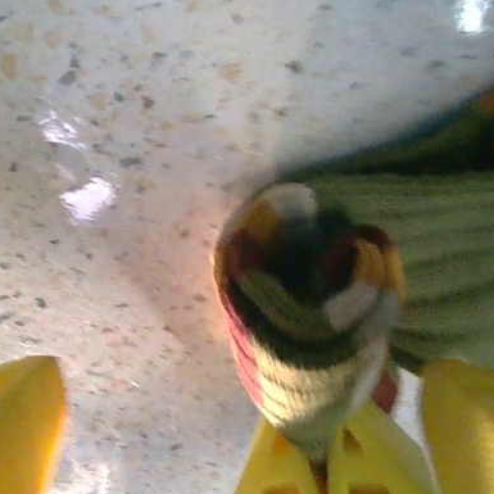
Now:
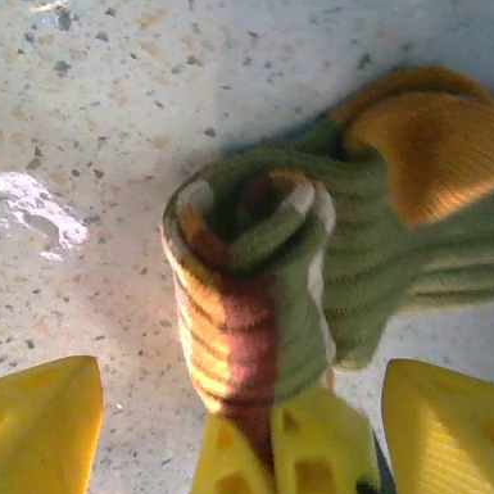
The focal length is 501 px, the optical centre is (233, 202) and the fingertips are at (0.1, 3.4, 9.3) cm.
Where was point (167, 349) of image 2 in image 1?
[197, 328]
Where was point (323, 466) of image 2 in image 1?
[382, 492]
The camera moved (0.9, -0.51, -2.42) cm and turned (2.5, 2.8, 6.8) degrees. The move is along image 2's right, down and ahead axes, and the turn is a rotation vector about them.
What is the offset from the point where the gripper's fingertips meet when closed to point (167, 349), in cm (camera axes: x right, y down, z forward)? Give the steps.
Match in image 1: (197, 328)
Lens distortion: small
Without the rotation = (197, 328) rotated by (-2.5, -2.8, -6.8) degrees = (189, 357)
Disparity in x = 189 − 167 = 22 px
Pixels from centre = 189 − 233 = -44 px
Depth = (focal length × move right − pixels from centre × move ahead) / disparity = (501 × 0.9 − (-44) × (-2.42)) / 22 = (450.9 − 106.48) / 22 = 344.42 / 22 = 15.7 cm
Right of the camera = (x − centre x) × depth / focal length = (167 − 233) × 15.7 / 501 = -2.1 cm
Down from the camera = (y − centre y) × depth / focal length = (349 − 202) × 15.7 / 501 = 4.6 cm
Offset = (right, down, depth) − fingertips = (-2.1, 4.6, 15.7) − (0.1, 3.4, 9.3) = (-2.2, 1.2, 6.4) cm
Between the fingers? no
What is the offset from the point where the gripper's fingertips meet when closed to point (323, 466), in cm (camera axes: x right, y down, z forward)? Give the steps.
Match in image 1: (382, 492)
Lens distortion: small
Without the rotation = (382, 492) rotated by (-2.5, -2.8, -6.8) degrees = (394, 499)
Disparity in x = 394 − 323 = 71 px
Pixels from centre = 394 − 233 = 161 px
Depth = (focal length × move right − pixels from centre × move ahead) / disparity = (501 × 0.9 − 161 × (-2.42)) / 71 = (450.9 − (-389.62)) / 71 = 840.52 / 71 = 11.8 cm
Right of the camera = (x − centre x) × depth / focal length = (323 − 233) × 11.8 / 501 = 2.1 cm
Down from the camera = (y − centre y) × depth / focal length = (466 − 202) × 11.8 / 501 = 6.2 cm
Offset = (right, down, depth) − fingertips = (2.1, 6.2, 11.8) − (0.1, 3.4, 9.3) = (2.0, 2.8, 2.5) cm
Between the fingers? no
